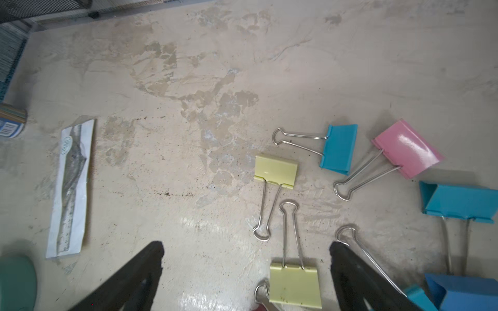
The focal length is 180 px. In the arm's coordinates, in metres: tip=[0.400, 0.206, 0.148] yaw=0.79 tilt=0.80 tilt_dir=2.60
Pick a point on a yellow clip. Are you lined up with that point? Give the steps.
Yellow clip: at (295, 287)
Spot straight below the gripper: (271, 232)
Gap right in the picture ≈ 0.023 m
Gap up in the picture ≈ -0.049 m
Picture right, in the arm's axes = (cos(yaw), sin(yaw)) = (cos(0.79), sin(0.79)) = (0.704, 0.710)
Picture up, in the arm's axes = (-sin(yaw), cos(yaw)) = (-0.710, 0.704)
Move = gap right × picture right + gap up × picture up = 0.023 × (0.704, 0.710) + (-0.049) × (-0.710, 0.704) = (0.051, -0.018) m
Target = tip + move = (0.400, 0.206) + (0.051, -0.018) = (0.451, 0.188) m
Length of the move = √(0.051² + (-0.018)²) = 0.054 m
Lined up (within 0.02 m)? 0.054 ≥ 0.02, so no
